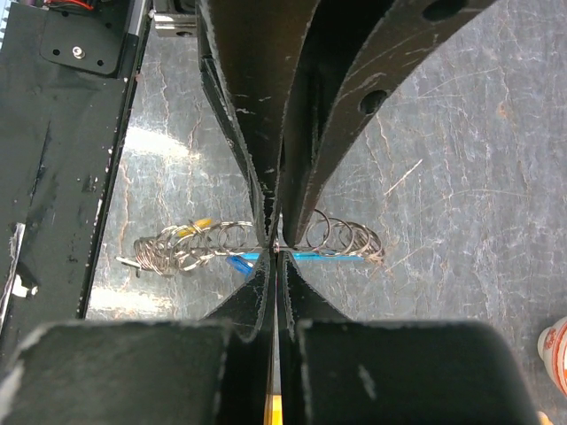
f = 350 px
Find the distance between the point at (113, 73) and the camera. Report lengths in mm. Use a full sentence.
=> In camera coordinates, the point at (113, 73) has a depth of 343 millimetres.
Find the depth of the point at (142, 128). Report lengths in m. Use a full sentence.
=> In this image, the depth of the point at (142, 128) is roughly 0.352 metres.
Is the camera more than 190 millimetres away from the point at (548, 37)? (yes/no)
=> yes
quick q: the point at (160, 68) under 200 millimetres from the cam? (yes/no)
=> no
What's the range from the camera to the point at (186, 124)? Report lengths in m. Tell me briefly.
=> The point at (186, 124) sits 0.361 metres from the camera.
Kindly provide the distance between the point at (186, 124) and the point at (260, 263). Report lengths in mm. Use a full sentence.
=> In the real scene, the point at (186, 124) and the point at (260, 263) are separated by 271 millimetres, point to point.
